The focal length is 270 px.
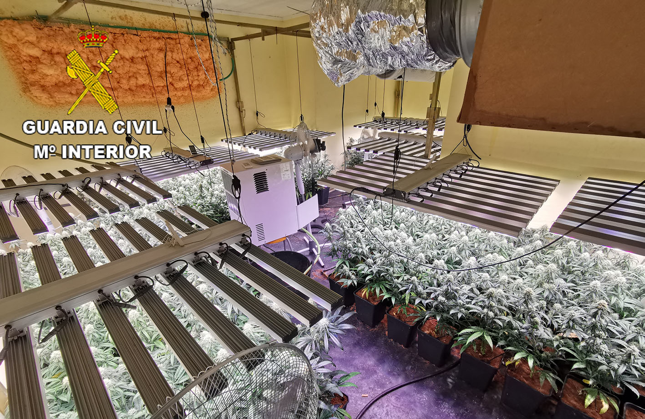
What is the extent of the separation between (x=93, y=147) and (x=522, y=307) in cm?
685

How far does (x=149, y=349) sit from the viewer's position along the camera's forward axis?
89.8 inches

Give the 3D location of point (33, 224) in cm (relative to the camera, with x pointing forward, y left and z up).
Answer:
(147, 157, -8)

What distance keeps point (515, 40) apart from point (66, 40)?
632 cm

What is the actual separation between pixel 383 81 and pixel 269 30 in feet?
13.6

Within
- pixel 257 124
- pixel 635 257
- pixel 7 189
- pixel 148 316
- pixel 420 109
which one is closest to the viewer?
pixel 148 316

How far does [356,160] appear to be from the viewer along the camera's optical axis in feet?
25.5

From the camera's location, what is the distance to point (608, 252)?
10.1ft

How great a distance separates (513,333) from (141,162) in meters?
5.45

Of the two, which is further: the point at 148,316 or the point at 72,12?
the point at 72,12

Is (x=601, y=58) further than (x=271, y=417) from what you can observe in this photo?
No

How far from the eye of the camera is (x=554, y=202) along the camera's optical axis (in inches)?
142

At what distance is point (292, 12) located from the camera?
576 cm

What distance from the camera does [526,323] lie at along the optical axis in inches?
92.7

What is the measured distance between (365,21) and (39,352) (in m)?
3.37

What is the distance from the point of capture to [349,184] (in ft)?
9.50

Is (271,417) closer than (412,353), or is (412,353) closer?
(271,417)

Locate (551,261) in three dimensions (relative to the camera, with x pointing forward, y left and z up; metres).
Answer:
(2.94, -2.48, -0.57)

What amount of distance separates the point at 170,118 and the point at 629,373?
24.2 feet

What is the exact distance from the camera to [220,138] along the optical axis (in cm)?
660

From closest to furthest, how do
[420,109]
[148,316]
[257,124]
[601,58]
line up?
[601,58]
[148,316]
[257,124]
[420,109]

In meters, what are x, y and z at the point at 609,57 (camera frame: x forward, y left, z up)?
(0.55, -0.58, 0.31)

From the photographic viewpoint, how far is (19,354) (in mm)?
831
